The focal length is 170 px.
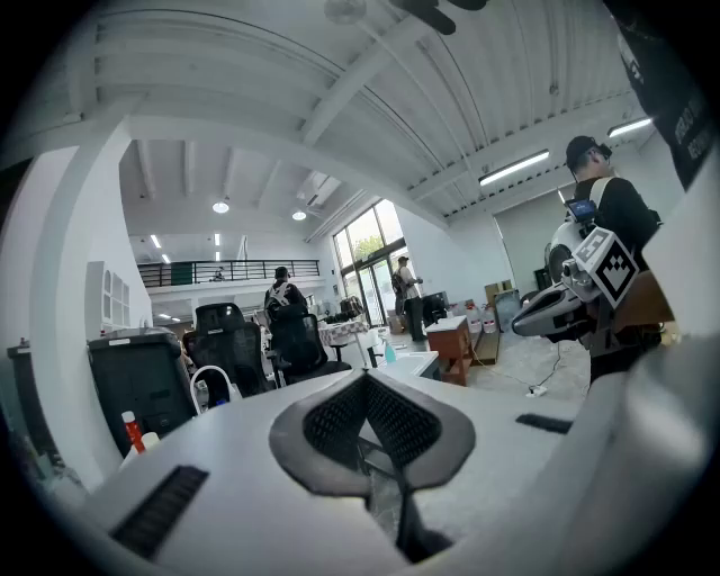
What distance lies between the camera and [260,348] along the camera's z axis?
1.017m

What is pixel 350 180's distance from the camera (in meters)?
1.781

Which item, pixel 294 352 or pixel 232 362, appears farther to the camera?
pixel 294 352

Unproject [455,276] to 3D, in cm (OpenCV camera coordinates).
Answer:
(243.9, -26.8, 410.7)

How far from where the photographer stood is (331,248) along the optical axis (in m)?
7.196

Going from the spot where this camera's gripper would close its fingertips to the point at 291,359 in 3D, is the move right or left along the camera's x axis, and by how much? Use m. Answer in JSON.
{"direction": "left", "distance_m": 0.710}

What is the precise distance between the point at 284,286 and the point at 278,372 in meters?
1.095

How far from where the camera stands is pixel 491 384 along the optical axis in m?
1.555

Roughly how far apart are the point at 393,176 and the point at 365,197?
3.816m

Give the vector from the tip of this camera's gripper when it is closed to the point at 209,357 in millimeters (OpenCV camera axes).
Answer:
(-952, 389, 696)

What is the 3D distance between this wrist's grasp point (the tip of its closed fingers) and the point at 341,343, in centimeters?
160.8

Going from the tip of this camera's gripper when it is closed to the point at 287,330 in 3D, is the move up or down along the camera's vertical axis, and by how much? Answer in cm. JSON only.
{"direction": "down", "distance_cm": 40.7}

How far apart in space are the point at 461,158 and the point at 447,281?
3.038m

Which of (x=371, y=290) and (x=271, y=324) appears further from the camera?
(x=371, y=290)

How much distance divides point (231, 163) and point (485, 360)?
772.2cm

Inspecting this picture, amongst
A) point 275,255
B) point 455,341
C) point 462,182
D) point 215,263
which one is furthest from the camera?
point 275,255

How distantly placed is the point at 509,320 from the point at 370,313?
451.1cm

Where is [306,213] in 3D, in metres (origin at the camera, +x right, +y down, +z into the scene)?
(-2.370, -3.172, 6.832)

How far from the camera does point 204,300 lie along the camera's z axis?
4528 millimetres

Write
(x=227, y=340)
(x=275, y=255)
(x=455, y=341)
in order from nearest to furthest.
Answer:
1. (x=227, y=340)
2. (x=455, y=341)
3. (x=275, y=255)

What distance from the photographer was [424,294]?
4.727 meters

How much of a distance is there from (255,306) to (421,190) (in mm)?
6714

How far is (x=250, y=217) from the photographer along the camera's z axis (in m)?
6.048

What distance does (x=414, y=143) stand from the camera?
1.630 m

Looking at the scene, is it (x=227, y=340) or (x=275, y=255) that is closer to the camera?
(x=227, y=340)

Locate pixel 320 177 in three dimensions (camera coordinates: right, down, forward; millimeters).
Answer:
(-1354, -3584, 4932)

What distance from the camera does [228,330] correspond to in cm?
87.3
